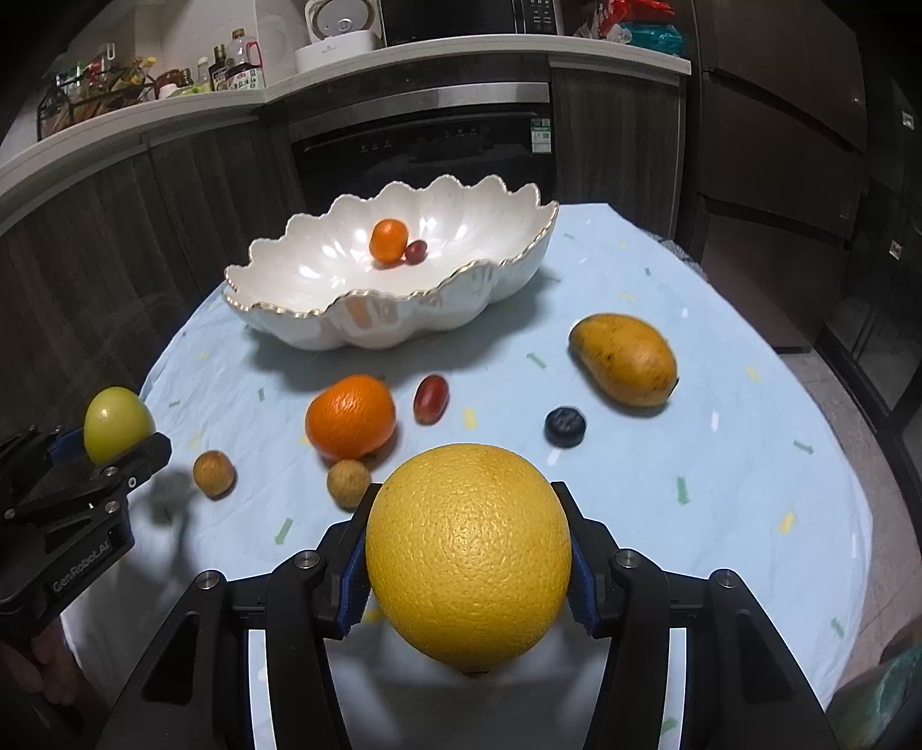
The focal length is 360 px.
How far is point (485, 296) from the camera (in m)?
0.200
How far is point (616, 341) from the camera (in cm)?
17.3
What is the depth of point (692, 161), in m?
0.571
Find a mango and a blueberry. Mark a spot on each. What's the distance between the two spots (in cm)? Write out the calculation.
Mango: pixel (626, 355), depth ≈ 16.7 cm
Blueberry: pixel (565, 426), depth ≈ 16.7 cm
Gap in the image plane ≈ 4.8 cm
Depth gap = 16.7 - 16.7 = 0.0 cm
Total distance = sqrt(gap in the image plane^2 + depth gap^2) = sqrt(4.8^2 + 0.0^2) = 4.8 cm
